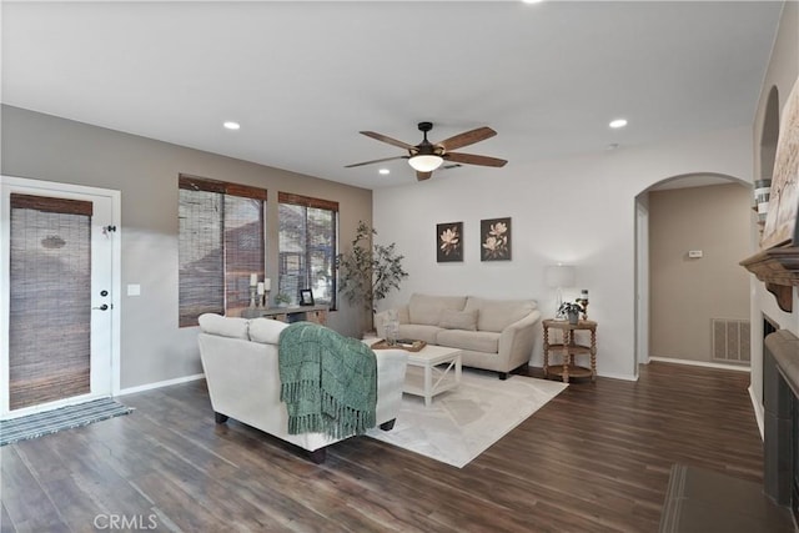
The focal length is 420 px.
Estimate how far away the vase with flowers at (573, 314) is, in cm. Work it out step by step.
Edges: (558, 312), (585, 312)
Physical size ≈ 33.8 cm
Apparent size = 585 - 558 = 27 px
Distance = focal length × physical size / apparent size = 420 × 33.8 / 27 = 525.8 cm
